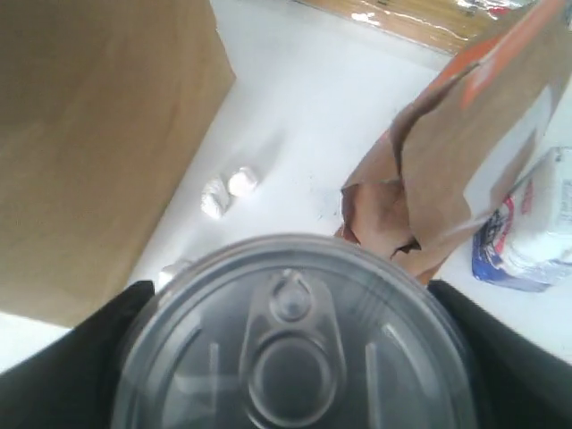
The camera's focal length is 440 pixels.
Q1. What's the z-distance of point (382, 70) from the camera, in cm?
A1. 33.8cm

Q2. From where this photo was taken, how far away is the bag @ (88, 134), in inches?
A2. 7.3in

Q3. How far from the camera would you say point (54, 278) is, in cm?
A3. 20.8cm

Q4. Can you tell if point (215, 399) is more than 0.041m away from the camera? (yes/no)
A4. yes

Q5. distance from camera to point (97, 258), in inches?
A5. 9.4in

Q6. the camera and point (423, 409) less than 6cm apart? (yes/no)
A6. no

